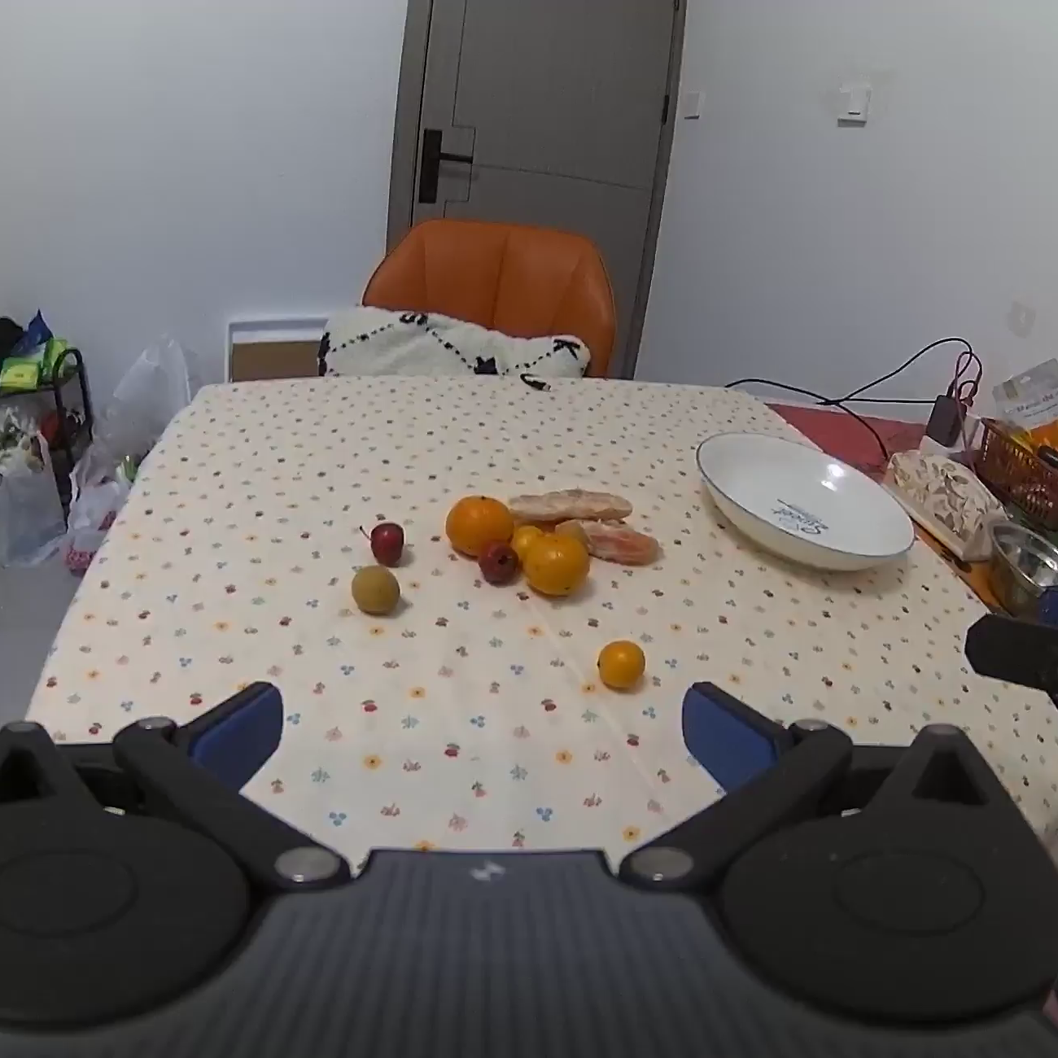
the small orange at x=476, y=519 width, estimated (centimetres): 4.3
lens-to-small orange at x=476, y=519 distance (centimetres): 39.1
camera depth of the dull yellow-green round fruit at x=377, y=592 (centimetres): 34.0
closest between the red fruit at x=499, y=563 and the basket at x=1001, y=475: red fruit
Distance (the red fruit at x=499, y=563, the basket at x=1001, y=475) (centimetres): 85.0
